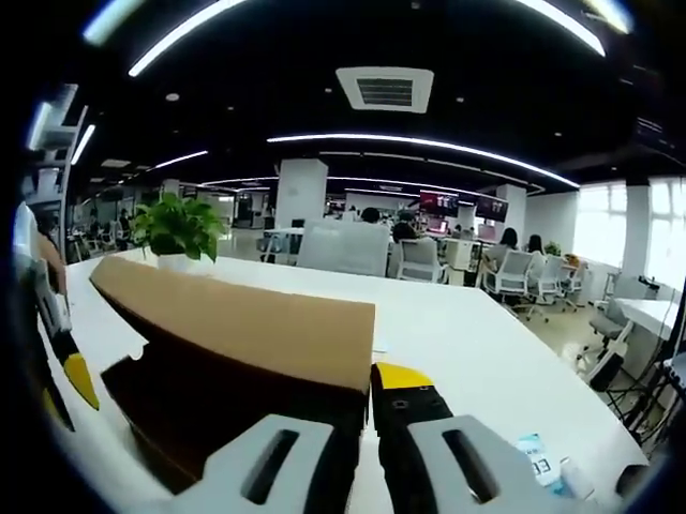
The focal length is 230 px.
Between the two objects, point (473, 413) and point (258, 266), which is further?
point (258, 266)

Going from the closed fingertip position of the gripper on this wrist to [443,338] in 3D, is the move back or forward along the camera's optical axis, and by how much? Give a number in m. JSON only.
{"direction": "forward", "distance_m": 0.367}

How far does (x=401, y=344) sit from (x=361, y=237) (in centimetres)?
73.5

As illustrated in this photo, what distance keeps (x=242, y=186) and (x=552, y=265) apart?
6.372 meters

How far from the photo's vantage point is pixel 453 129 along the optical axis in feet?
9.442

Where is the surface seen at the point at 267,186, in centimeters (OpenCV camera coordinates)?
(-217.3, -174.2, 477.6)

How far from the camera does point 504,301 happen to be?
2.575 meters

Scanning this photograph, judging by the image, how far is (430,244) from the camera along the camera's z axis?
237.0 centimetres

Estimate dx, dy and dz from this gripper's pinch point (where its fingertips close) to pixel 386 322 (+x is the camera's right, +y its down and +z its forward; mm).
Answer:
(57, 106, 442)

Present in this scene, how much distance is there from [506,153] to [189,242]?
4.633 meters

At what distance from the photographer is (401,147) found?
426.2 centimetres

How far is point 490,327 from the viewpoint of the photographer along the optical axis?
55.5 cm

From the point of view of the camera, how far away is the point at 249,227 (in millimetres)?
4623

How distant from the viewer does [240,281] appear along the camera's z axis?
0.763 metres

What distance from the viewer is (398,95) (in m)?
2.032

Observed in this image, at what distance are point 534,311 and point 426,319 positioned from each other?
11.029ft

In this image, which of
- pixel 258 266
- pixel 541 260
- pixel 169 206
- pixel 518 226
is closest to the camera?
pixel 169 206

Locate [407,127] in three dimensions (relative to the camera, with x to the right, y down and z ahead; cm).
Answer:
(77.5, -216.6, 315.5)

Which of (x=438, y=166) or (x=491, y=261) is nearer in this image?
(x=491, y=261)

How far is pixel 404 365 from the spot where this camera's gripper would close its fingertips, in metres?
0.309

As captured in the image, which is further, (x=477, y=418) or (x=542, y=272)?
(x=542, y=272)

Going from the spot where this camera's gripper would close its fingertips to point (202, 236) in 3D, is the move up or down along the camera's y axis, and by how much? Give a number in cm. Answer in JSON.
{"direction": "up", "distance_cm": 13.6}

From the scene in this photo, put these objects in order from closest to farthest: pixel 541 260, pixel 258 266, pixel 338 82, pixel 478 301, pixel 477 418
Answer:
pixel 477 418 < pixel 478 301 < pixel 258 266 < pixel 338 82 < pixel 541 260

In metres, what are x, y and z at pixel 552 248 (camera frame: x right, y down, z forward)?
(3.739, -0.235, 3.200)

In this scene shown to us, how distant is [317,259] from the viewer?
113.9cm

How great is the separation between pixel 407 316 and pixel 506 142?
384.6 cm

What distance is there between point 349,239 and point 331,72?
2083mm
